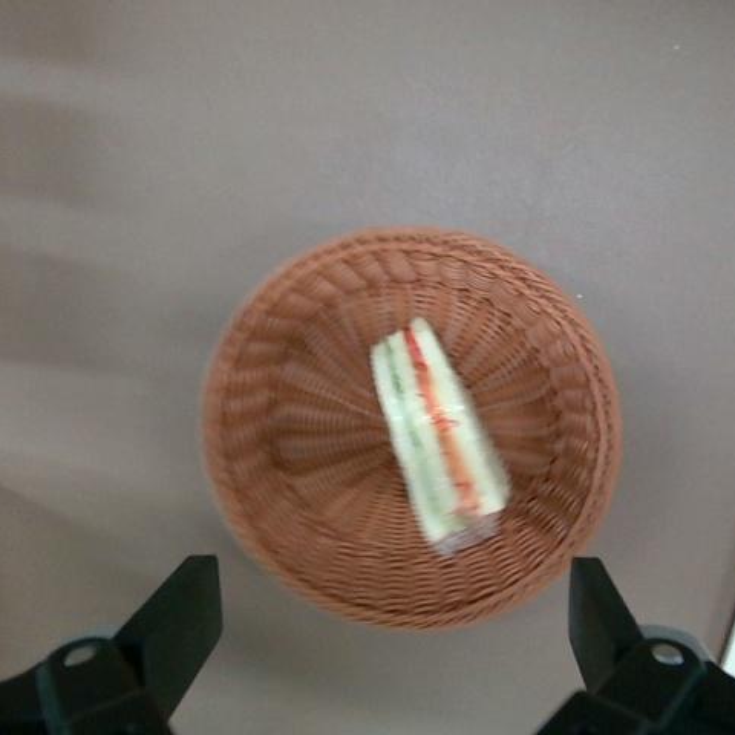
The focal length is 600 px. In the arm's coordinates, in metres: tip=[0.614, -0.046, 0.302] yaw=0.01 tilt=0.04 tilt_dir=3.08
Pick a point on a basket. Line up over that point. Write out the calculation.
Basket: pixel (279, 461)
Where the gripper would land: (435, 402)
Gap right in the picture ≈ -0.127 m
Gap up in the picture ≈ -0.062 m
Picture right, in the arm's axes = (cos(yaw), sin(yaw)) = (cos(0.01), sin(0.01)) = (1.000, 0.010)
Picture up, in the arm's axes = (-sin(yaw), cos(yaw)) = (-0.010, 1.000)
Move = gap right * picture right + gap up * picture up = -0.127 * (1.000, 0.010) + (-0.062) * (-0.010, 1.000) = (-0.126, -0.063) m
New position = tip + move = (0.614, -0.046) + (-0.126, -0.063) = (0.488, -0.109) m
Length of the move = sqrt((-0.126)^2 + (-0.063)^2) = 0.141 m
Lined up to begin with (within 0.02 m)? 0.141 >= 0.02, so no
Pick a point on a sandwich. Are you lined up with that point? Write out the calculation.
Sandwich: pixel (440, 437)
Where the gripper would land: (435, 402)
Gap right in the picture ≈ 0.003 m
Gap up in the picture ≈ -0.019 m
Picture right, in the arm's axes = (cos(yaw), sin(yaw)) = (cos(0.01), sin(0.01)) = (1.000, 0.010)
Picture up, in the arm's axes = (-sin(yaw), cos(yaw)) = (-0.010, 1.000)
Move = gap right * picture right + gap up * picture up = 0.003 * (1.000, 0.010) + (-0.019) * (-0.010, 1.000) = (0.003, -0.019) m
New position = tip + move = (0.614, -0.046) + (0.003, -0.019) = (0.617, -0.065) m
Length of the move = sqrt(0.003^2 + (-0.019)^2) = 0.019 m
Lined up (within 0.02 m)? 0.019 < 0.02, so yes
